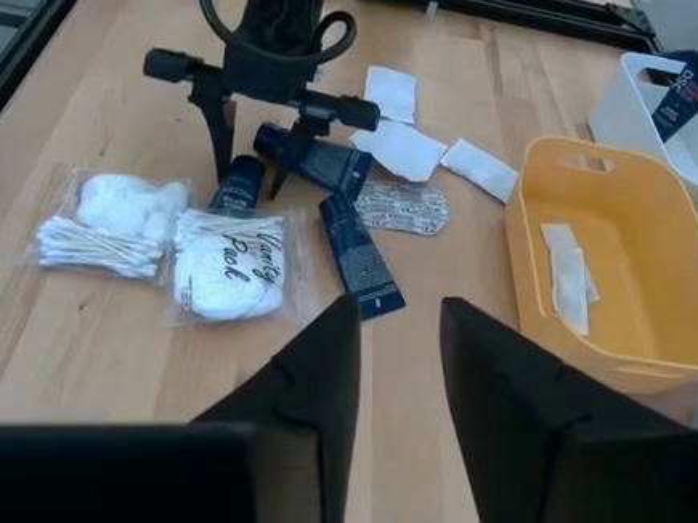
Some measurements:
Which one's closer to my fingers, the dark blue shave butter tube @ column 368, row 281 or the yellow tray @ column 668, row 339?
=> the dark blue shave butter tube
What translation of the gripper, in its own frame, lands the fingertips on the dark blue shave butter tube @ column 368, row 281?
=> 0.3 cm left, then 12.3 cm down, then 26.8 cm forward
